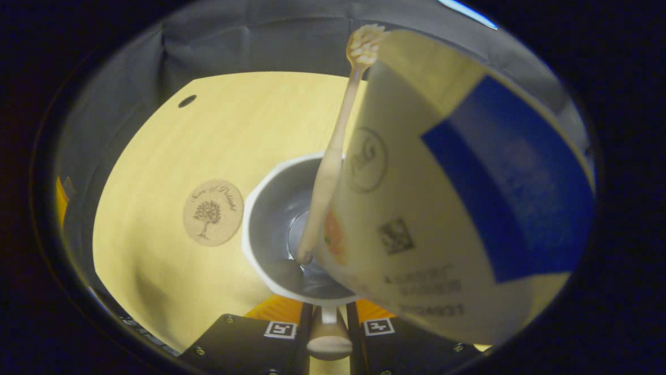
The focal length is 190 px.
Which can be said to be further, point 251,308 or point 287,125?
point 287,125

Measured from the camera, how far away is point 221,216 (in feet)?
0.60

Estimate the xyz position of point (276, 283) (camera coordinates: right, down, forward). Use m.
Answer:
(-0.024, 0.045, 0.064)

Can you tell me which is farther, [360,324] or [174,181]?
[174,181]

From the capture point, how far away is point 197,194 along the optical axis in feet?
0.63

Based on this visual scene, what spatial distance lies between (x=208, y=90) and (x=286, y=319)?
52.1 centimetres

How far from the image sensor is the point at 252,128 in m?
0.25

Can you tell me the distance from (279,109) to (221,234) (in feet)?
0.77

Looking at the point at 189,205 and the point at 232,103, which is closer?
the point at 189,205

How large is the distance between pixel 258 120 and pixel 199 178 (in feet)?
0.45

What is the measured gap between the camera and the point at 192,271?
0.15m

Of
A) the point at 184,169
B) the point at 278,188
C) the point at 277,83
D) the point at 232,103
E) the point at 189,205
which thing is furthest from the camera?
the point at 277,83

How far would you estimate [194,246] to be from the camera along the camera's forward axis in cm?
16.1

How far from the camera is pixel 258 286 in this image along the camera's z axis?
0.498 ft

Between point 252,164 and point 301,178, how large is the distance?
0.14m

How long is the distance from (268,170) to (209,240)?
0.401 feet

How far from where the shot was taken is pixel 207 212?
18.3cm

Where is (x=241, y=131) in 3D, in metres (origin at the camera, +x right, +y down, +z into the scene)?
(-0.140, -0.099, 0.245)

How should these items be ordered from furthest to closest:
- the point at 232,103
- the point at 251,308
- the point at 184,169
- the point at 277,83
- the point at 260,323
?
the point at 277,83
the point at 232,103
the point at 184,169
the point at 251,308
the point at 260,323

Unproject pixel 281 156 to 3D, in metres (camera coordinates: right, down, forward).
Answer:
(-0.067, -0.047, 0.227)

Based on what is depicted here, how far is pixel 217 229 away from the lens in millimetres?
174

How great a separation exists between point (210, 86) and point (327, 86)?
0.32m

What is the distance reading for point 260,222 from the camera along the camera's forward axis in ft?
0.30
